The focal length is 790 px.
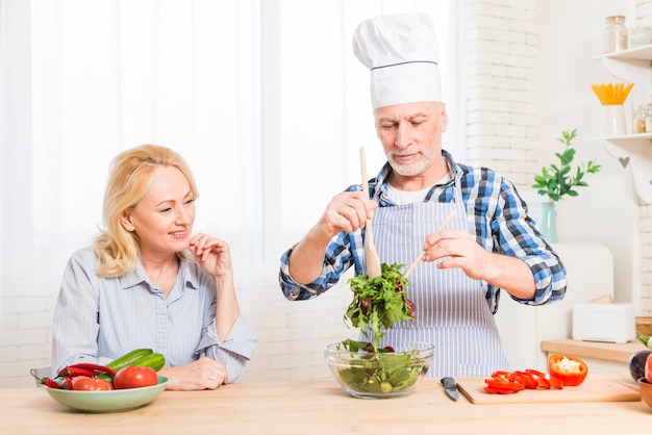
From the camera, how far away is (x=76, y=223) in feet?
13.3

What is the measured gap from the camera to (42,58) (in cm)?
398

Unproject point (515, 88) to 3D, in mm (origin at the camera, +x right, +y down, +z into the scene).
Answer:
(1258, -856, 5289)

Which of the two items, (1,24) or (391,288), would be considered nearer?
(391,288)

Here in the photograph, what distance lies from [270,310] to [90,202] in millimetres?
1166

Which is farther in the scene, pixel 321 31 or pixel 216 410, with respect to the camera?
pixel 321 31

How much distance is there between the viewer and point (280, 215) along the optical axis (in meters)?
4.62

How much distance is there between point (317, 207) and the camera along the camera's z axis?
470cm

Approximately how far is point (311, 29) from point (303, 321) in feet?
5.64

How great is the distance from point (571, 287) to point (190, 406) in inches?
112

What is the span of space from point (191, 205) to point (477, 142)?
109 inches

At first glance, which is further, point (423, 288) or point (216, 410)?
point (423, 288)

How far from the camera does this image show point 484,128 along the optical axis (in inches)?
204

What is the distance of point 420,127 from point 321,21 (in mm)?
2182

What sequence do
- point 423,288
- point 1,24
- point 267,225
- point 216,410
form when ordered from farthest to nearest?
point 267,225 > point 1,24 > point 423,288 > point 216,410

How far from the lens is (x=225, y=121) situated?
4.43 m

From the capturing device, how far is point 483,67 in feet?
17.1

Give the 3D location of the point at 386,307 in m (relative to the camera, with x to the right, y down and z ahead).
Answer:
(0.16, 0.24, 2.10)

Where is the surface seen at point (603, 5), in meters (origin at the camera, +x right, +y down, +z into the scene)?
(1.64, -1.25, 4.70)

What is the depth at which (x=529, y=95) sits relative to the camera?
5320 mm

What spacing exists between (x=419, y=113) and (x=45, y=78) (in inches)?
85.2

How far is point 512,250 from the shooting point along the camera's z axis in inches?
107

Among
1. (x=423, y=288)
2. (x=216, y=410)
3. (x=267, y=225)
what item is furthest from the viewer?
(x=267, y=225)
